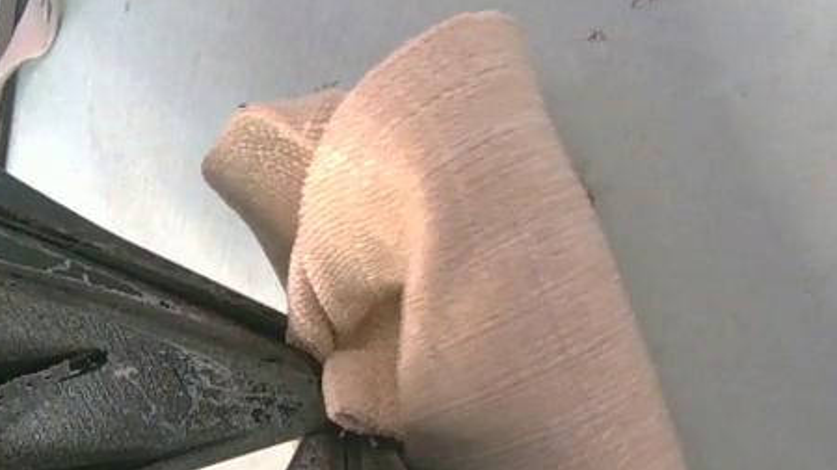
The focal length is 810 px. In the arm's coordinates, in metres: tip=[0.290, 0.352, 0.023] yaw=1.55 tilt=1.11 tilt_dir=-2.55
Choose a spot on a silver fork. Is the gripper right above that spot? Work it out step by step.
Silver fork: at (34, 32)
Where the gripper would land: (347, 429)
Gap right in the image ≈ -0.161 m
Gap up in the image ≈ 0.110 m
Image right, in the arm's axes = (cos(yaw), sin(yaw)) = (cos(1.55), sin(1.55)) = (0.021, 1.000)
Image up, in the arm's axes = (-sin(yaw), cos(yaw)) = (-1.000, 0.021)
Move = gap right * image right + gap up * image up = -0.161 * (0.021, 1.000) + 0.110 * (-1.000, 0.021) = (-0.113, -0.159) m
New position = tip + move = (0.290, 0.352) + (-0.113, -0.159) = (0.177, 0.193) m
Length of the move = sqrt((-0.113)^2 + (-0.159)^2) = 0.195 m
Lined up (within 0.02 m)? 0.195 >= 0.02, so no
